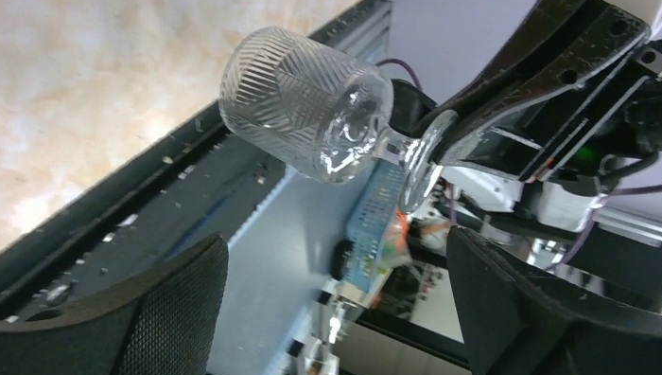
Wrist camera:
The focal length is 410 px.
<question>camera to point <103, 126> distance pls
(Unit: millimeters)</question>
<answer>260 millimeters</answer>
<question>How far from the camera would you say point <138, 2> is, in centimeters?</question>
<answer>25.4 centimeters</answer>
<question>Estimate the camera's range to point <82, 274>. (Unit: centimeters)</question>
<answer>27.8 centimeters</answer>
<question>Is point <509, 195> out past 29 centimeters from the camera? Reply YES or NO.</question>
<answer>YES</answer>
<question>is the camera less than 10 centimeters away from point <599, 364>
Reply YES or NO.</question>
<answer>YES</answer>
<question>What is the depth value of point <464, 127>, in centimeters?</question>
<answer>19.6 centimeters</answer>
